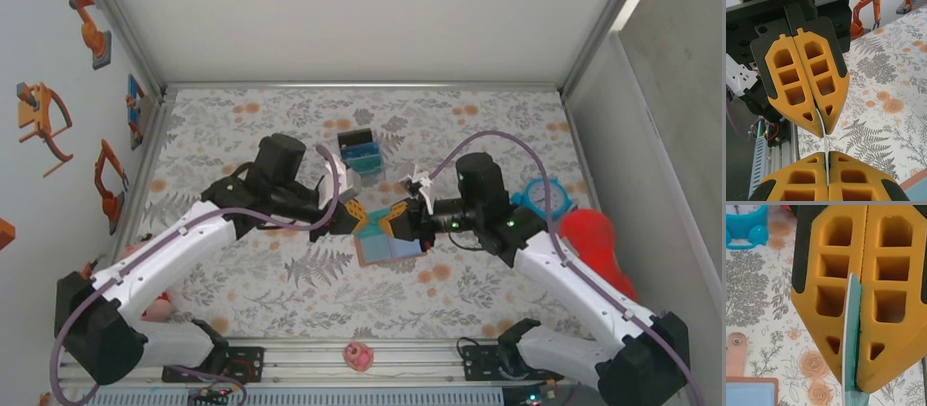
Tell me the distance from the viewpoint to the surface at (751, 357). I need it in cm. 37.9
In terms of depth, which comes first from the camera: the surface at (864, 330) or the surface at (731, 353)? surface at (864, 330)
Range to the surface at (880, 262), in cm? 10.1
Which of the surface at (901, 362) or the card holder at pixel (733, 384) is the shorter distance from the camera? surface at (901, 362)
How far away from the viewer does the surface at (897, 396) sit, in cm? 37.5
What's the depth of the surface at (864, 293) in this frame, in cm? 10.0
